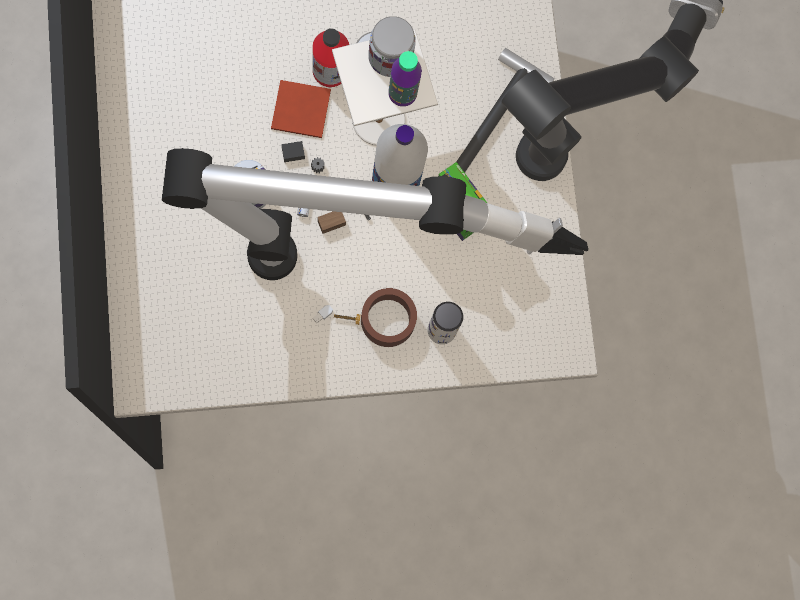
The distance of the bottle at pixel 405,79 from the block at pixel 293,151 is about 0.38 meters.
The distance of the hammer at pixel 497,108 from point 520,64 is about 0.10 meters.
The distance of point 367,210 from point 693,234 is about 1.60 meters.
The distance of point 163,127 from point 359,228 is about 0.41 meters.
The distance of point 255,529 from point 732,199 is about 1.44 meters.
